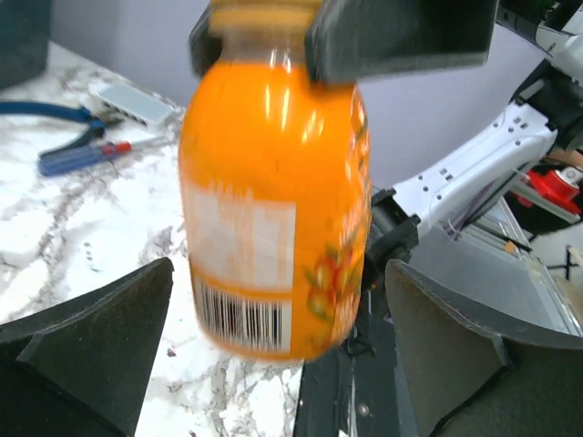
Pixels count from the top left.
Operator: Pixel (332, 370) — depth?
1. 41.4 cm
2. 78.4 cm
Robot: 1. 41.4 cm
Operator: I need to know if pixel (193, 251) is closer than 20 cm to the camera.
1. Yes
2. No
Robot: 1. Yes
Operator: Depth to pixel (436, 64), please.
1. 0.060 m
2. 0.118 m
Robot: 2. 0.118 m
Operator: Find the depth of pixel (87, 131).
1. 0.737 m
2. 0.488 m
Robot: 2. 0.488 m
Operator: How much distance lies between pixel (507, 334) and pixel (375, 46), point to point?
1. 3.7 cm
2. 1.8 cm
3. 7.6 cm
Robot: 3. 7.6 cm
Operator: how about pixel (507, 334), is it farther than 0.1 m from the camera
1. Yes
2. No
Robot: 2. No
